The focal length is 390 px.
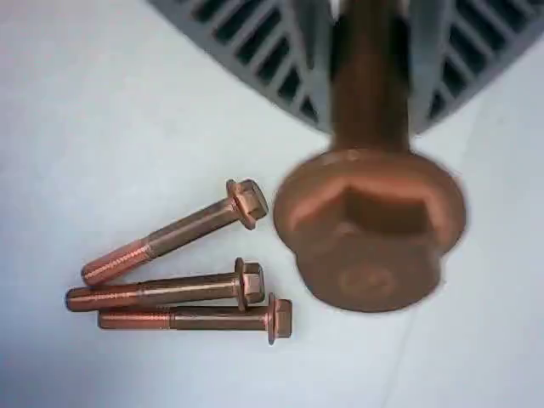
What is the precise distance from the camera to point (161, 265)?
0.992 ft

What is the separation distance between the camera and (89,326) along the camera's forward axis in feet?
0.967

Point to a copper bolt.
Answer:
(370, 230)

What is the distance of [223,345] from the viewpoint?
289mm
